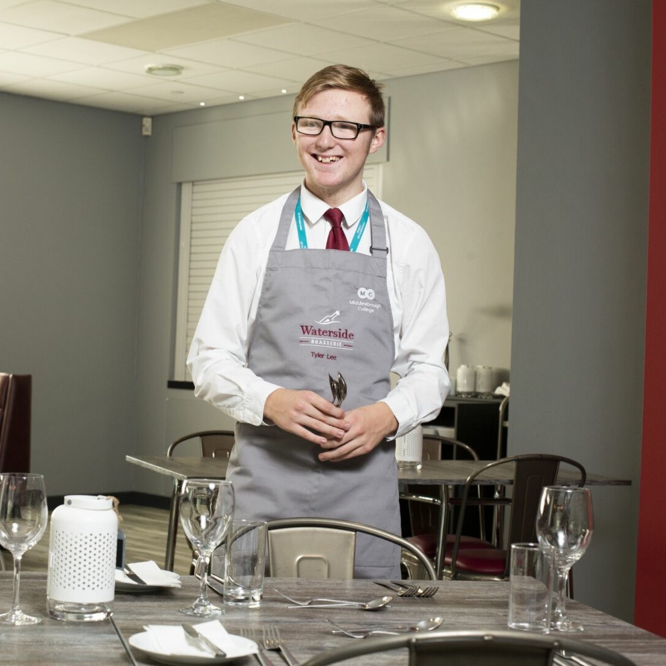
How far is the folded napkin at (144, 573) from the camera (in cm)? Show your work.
Edges: (115, 572), (179, 576)
Actual size parallel to the image plane ≈ 10.4 cm
Apparent size = sqrt((179 - 115)^2 + (576 - 572)^2) = 64 px
Focal length ≈ 1100 px
Depth = focal length * actual size / apparent size = 1100 * 10.4 / 64 = 178.8 cm
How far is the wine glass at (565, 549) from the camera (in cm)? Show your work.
Edges: (564, 486), (564, 632)
Actual size parallel to the image plane ≈ 22.6 cm
Apparent size = 632 - 486 = 146 px
Depth = focal length * actual size / apparent size = 1100 * 22.6 / 146 = 170.3 cm
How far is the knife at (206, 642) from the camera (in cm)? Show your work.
Edges: (182, 624), (222, 657)
Actual size parallel to the image plane ≈ 6.7 cm
Apparent size = sqrt((222 - 182)^2 + (657 - 624)^2) = 52 px
Depth = focal length * actual size / apparent size = 1100 * 6.7 / 52 = 141.7 cm
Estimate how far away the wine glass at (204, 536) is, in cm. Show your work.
Edges: (206, 479), (206, 617)
Actual size parallel to the image plane ≈ 20.1 cm
Apparent size = 617 - 479 = 138 px
Depth = focal length * actual size / apparent size = 1100 * 20.1 / 138 = 160.2 cm
